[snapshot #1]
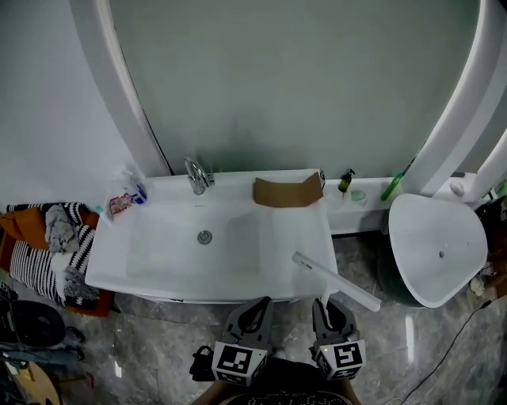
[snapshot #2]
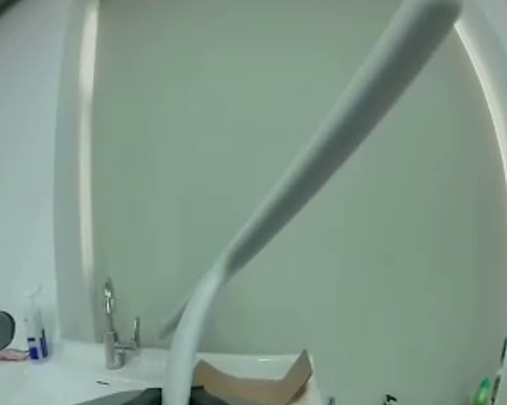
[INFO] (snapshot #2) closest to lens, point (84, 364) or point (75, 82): Point (84, 364)
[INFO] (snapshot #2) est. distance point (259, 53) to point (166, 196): 0.635 metres
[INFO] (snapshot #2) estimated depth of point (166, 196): 0.867 metres
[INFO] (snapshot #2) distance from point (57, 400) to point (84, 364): 0.184 metres
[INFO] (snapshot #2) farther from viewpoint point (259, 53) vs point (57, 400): Point (259, 53)
